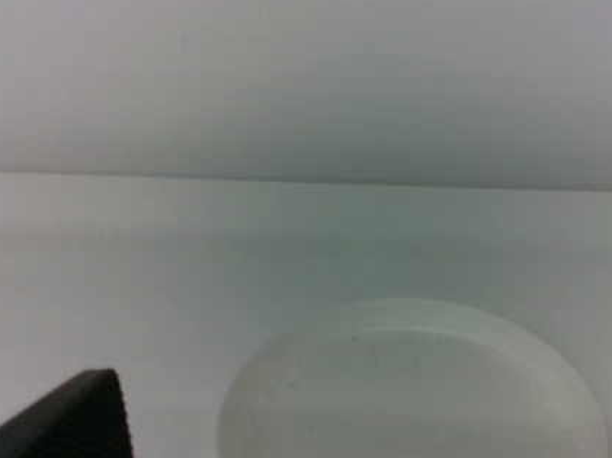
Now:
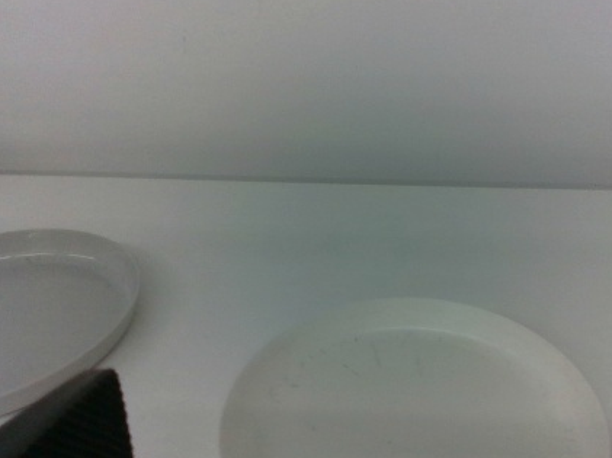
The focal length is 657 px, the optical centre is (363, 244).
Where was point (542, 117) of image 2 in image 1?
[542, 116]
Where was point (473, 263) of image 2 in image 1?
[472, 263]
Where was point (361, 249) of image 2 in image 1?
[360, 248]
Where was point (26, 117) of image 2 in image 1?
[26, 115]
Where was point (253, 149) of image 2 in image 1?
[253, 147]
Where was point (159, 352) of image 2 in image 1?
[157, 351]
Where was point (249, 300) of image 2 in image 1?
[247, 299]
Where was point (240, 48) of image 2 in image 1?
[240, 47]
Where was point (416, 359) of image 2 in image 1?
[414, 359]
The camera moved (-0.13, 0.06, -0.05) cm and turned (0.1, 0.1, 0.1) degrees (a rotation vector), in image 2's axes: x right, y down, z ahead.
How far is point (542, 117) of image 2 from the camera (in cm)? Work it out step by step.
Same point in image 1: (542, 116)
Lens distortion: small
Without the rotation = (542, 116) rotated by (-0.1, -0.1, -0.1) degrees = (540, 117)
Disparity in x = 540 − 542 = -2 px, too small to triangulate
Depth ≈ 62.0 cm
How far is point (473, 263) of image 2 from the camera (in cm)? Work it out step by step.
Same point in image 1: (472, 263)
Lens distortion: small
Without the rotation = (472, 263) rotated by (-0.1, -0.1, -0.1) degrees = (471, 264)
Disparity in x = 471 − 473 = -2 px, too small to triangulate
Depth ≈ 47.8 cm
